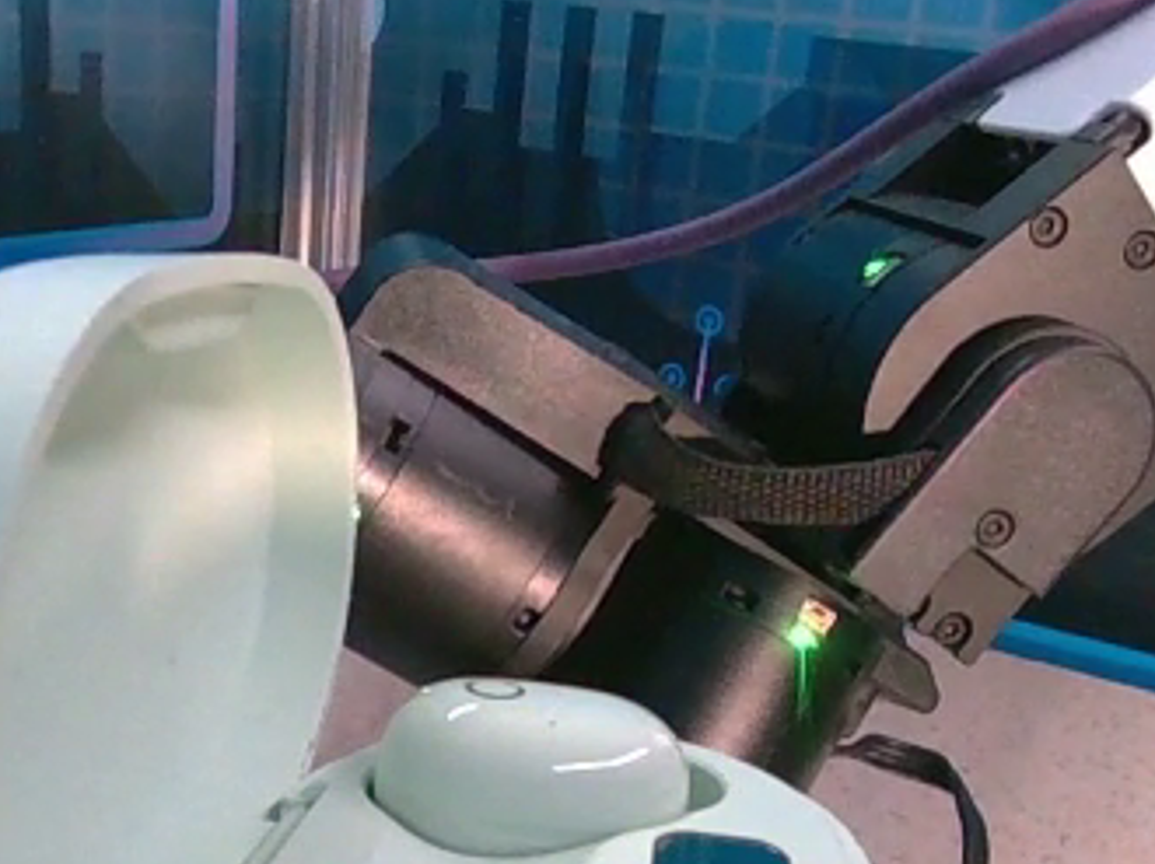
1. Would the lid appear on the left or right if this photo were shown mirrored? Format: JSON
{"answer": "right"}
2. Which side edge of the image is the lid close to, left or right? Format: JSON
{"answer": "left"}
